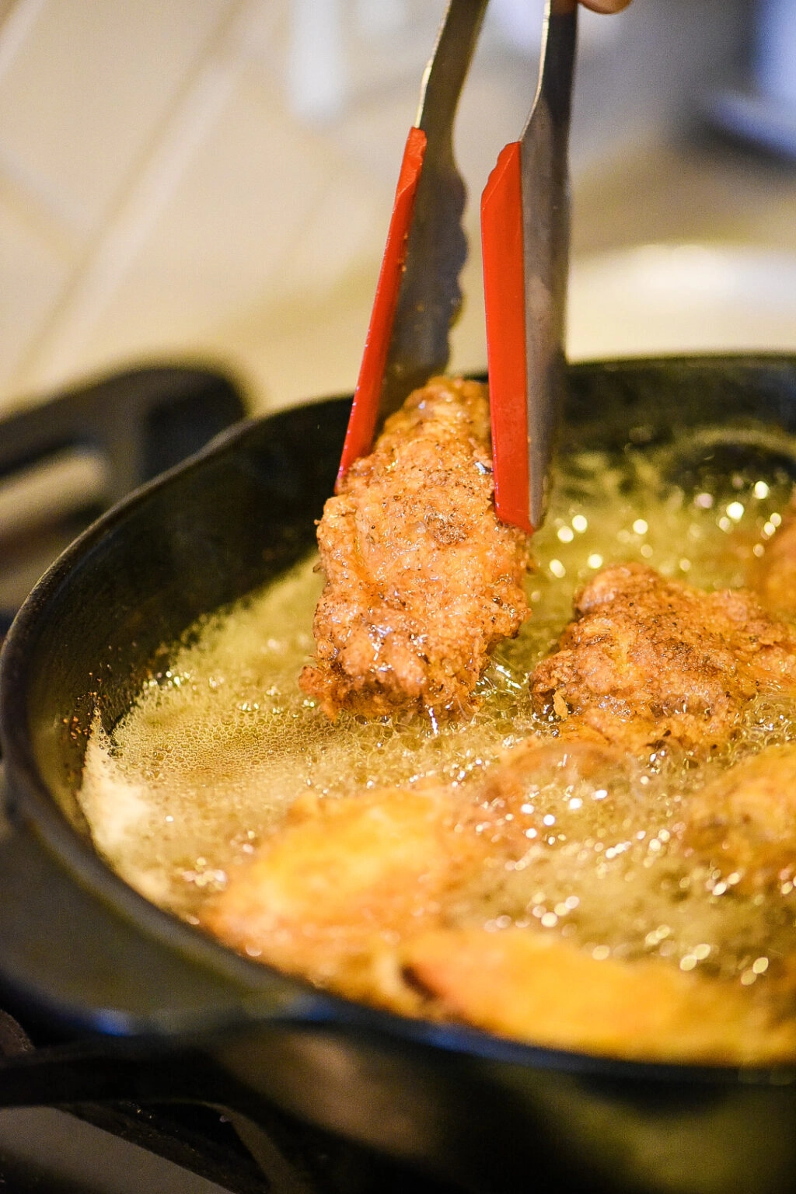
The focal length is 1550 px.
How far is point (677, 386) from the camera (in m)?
0.481
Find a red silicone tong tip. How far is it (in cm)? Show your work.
Location: (506, 334)
Opposite edges: (503, 148), (513, 525)
Size in the image = √((513 − 503)² + (525 − 148)²) = 377 px
Physical size ≈ 9.3 cm
Distance from the camera = focal length × physical size ÷ size in the image = 1550 × 9.3 ÷ 377 = 38.2 cm
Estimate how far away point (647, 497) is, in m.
0.488
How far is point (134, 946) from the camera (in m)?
0.305
